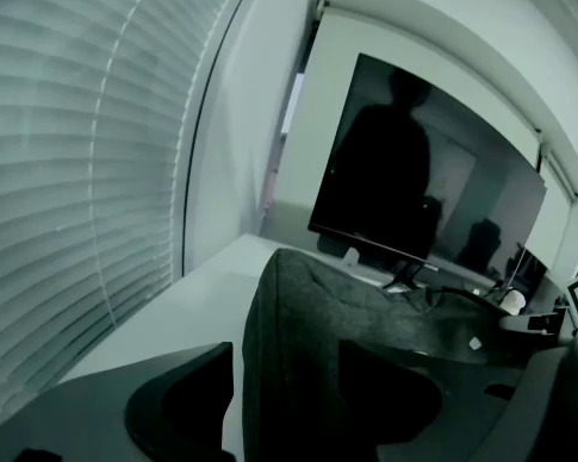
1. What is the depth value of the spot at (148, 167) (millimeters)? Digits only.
213
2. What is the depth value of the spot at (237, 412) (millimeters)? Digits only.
106
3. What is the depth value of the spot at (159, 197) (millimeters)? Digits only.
250
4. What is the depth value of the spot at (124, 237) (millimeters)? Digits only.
193
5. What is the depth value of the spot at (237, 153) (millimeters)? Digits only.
422
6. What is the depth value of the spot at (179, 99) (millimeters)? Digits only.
225
